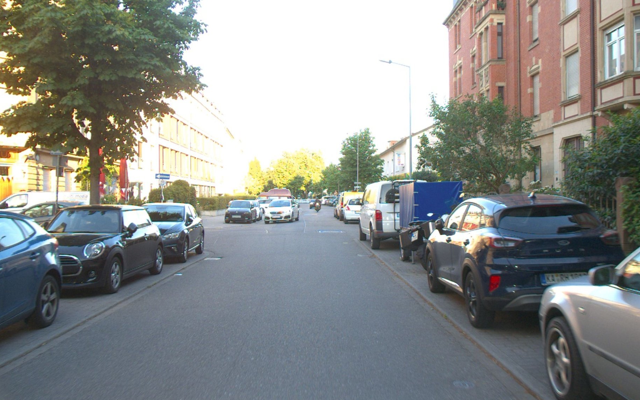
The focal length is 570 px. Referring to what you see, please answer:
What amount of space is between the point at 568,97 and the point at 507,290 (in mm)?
22194

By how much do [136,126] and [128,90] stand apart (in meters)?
1.75

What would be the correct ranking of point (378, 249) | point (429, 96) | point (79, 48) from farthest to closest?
1. point (429, 96)
2. point (378, 249)
3. point (79, 48)

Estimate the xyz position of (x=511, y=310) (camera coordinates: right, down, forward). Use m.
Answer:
(2.12, 1.16, 6.29)

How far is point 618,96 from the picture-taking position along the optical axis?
20338mm

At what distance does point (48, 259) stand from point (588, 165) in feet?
32.3

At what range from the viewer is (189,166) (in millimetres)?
71525

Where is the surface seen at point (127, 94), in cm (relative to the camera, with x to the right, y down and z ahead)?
(-541, -282, 1598)

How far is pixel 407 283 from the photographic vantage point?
10564 mm

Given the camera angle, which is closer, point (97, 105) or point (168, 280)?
point (168, 280)

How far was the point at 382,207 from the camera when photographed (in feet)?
54.9

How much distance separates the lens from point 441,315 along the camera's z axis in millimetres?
7627

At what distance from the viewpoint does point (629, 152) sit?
10368mm

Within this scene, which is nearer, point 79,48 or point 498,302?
point 498,302

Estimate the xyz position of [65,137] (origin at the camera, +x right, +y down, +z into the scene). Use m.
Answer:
(-6.23, -1.46, 13.94)

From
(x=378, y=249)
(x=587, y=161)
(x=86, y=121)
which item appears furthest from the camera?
(x=378, y=249)

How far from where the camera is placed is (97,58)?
12493mm

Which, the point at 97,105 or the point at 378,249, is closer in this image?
the point at 97,105

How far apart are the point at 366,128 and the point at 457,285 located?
62128 mm

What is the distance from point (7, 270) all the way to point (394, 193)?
473 inches

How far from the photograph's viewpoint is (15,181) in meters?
30.4

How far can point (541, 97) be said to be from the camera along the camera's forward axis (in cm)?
2868

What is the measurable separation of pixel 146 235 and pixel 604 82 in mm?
17798
